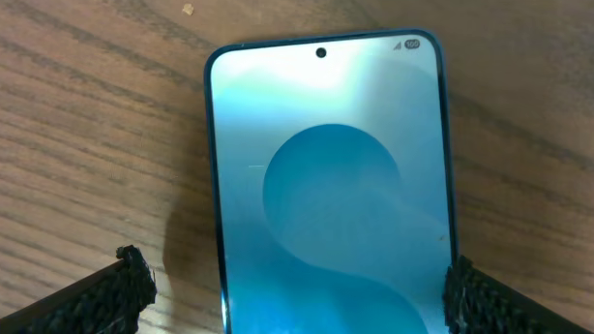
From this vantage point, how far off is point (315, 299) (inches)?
Looks like 3.8 inches.

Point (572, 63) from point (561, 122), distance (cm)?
They're about 2.1 centimetres apart.

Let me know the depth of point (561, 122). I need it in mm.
Somewhere near 107 millimetres.

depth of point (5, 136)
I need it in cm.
Somewhere near 11.1 centimetres.

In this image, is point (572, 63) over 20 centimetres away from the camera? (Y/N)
N

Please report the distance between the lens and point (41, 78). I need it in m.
0.110 metres.

